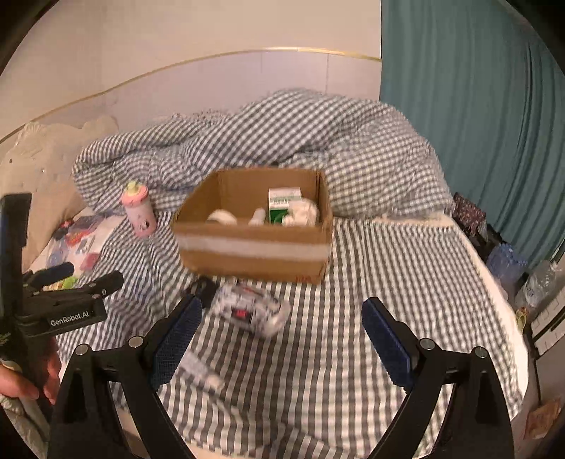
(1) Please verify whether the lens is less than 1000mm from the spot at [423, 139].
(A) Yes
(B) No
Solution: A
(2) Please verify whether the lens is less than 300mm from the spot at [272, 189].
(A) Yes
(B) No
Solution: B
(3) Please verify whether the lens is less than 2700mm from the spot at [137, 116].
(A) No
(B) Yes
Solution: B
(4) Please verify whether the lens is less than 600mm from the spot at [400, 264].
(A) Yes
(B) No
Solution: A
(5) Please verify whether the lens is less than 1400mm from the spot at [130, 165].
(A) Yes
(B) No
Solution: A
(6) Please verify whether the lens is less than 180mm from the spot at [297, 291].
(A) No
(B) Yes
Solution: A
